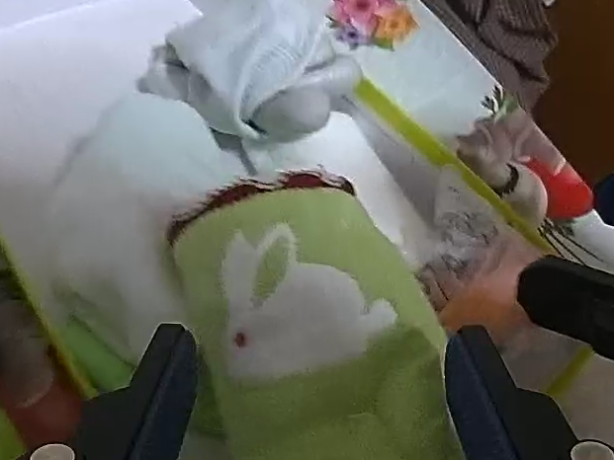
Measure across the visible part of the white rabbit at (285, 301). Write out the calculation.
Real size ≈ 3.1 cm
Endpoints: (227, 304), (365, 299)
Size in the image = sqrt((365 - 227)^2 + (304 - 299)^2) = 138 px
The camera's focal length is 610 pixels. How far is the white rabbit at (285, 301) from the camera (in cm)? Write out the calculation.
Distance from the camera = focal length * real size / size in the image = 610 * 3.1 / 138 = 13.7 cm
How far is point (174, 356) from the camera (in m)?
0.107
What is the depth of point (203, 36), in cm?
22.1
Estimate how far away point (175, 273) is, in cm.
16.0
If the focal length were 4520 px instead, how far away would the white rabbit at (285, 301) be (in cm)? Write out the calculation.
Distance from the camera = focal length * real size / size in the image = 4520 * 3.1 / 138 = 101.5 cm
